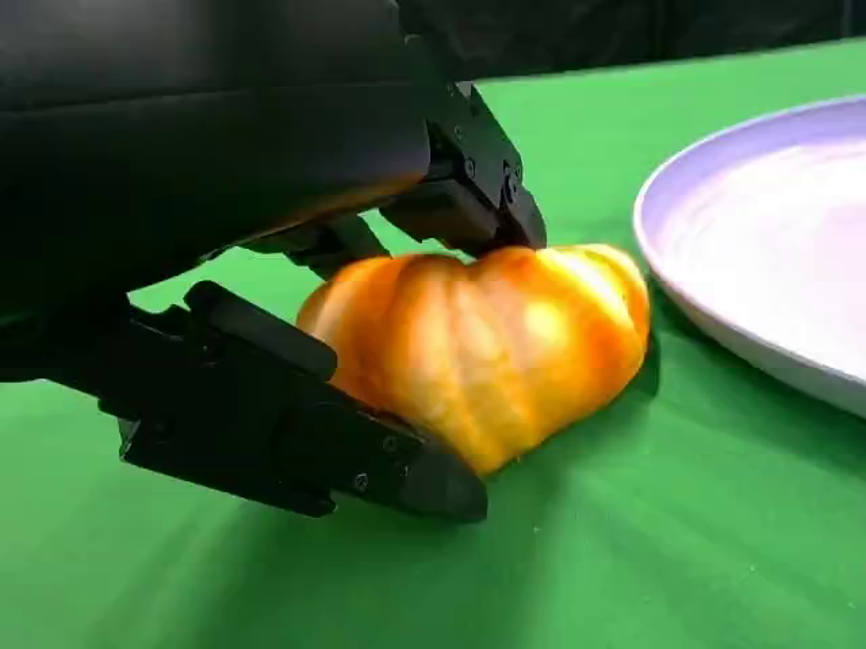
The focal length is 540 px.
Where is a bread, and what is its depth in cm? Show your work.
Position in the image: (493, 344)
Endpoints: (469, 263), (486, 474)
Apparent size = √((486 - 469)² + (474 - 263)²) = 212 px
Physical size ≈ 5.2 cm
Depth = focal length · physical size / apparent size = 540 · 5.2 / 212 = 13.2 cm
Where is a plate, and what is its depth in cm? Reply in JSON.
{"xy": [771, 242], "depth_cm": 19.0}
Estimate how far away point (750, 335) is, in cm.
12.7
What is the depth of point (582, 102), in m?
0.420
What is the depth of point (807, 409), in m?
0.133
